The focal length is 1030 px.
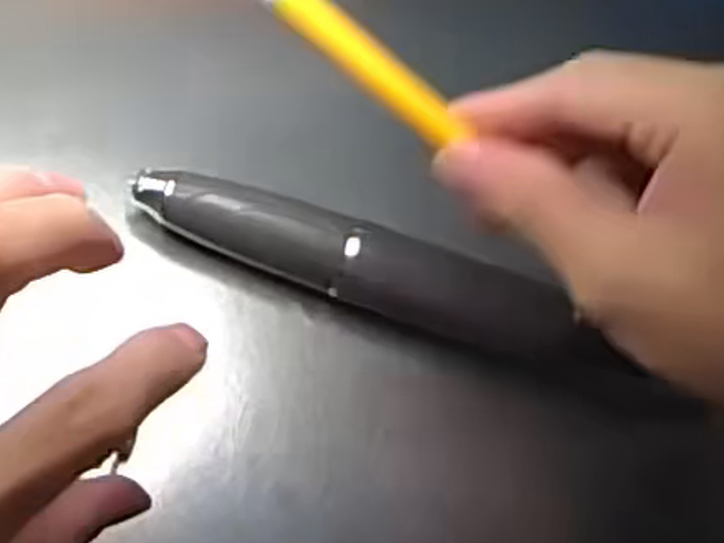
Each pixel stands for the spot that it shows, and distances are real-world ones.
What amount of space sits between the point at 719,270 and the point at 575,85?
0.204ft

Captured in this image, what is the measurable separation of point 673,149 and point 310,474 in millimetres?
140

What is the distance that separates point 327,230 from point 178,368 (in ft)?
0.48

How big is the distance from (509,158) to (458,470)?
106 mm

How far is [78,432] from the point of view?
7.00 inches

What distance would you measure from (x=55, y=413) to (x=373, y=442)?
0.18 meters

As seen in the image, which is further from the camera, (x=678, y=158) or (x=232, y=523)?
(x=232, y=523)

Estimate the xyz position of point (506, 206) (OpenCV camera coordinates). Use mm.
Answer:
(35, -17, 295)

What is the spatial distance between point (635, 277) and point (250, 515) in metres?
0.13

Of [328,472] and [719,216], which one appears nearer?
[719,216]

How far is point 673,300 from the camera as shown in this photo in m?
0.27

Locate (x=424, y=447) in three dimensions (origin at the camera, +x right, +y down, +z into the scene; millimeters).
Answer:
(18, 57, 346)

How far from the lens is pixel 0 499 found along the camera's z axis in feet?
0.55

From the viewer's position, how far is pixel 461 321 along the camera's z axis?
358mm

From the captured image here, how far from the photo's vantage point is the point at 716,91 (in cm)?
27.1

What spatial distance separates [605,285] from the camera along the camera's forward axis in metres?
0.28

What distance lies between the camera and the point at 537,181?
0.29m

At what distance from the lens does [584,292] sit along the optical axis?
28.1 centimetres

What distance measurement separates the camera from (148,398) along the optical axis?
19.5cm

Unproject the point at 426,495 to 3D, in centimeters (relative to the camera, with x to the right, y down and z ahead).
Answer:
(1.8, 7.1, 34.0)
